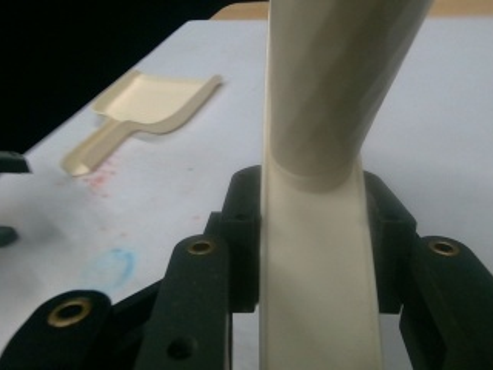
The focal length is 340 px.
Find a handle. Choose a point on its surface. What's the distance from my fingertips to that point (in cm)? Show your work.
Where the fingertips would meet: at (301, 204), depth ≈ 11.2 cm
Handle: at (93, 150), depth ≈ 37.1 cm
Ahead = object depth - fingertip depth = 37.1 - 11.2 = 25.9 cm
Right of the fingertips ≈ -21.1 cm
Down from the fingertips ≈ -4.5 cm
Total distance = √(ahead² + right² + down²) = √(25.9² + (-21.1)² + (-4.5)²) = 33.7 cm
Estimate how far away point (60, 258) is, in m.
0.299
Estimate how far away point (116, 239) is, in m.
0.291
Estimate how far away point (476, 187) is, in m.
0.216
